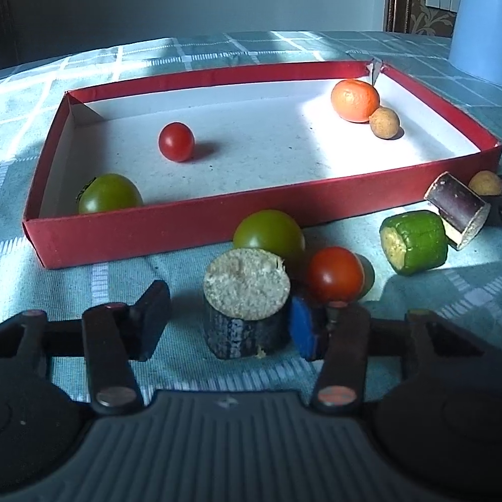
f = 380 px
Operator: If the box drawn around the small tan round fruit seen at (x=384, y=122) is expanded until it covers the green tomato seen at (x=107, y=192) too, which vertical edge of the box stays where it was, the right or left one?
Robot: right
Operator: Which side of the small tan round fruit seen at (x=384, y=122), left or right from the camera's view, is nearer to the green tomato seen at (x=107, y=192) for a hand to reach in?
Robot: left
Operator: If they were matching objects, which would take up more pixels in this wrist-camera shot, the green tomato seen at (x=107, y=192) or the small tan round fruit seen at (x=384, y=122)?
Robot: the green tomato
